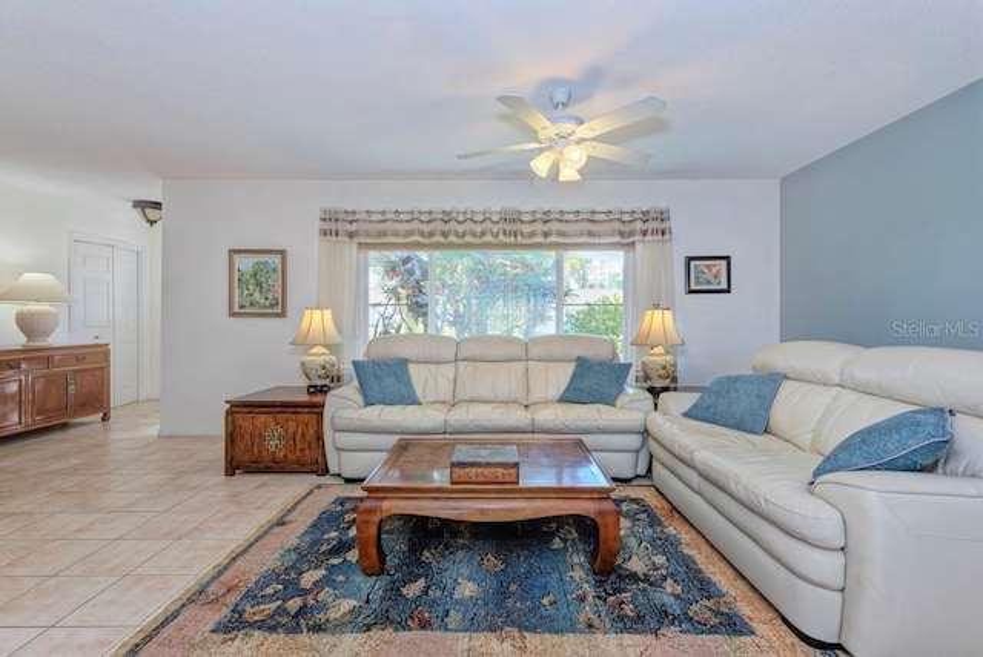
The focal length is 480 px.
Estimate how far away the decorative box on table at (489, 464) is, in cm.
214.5
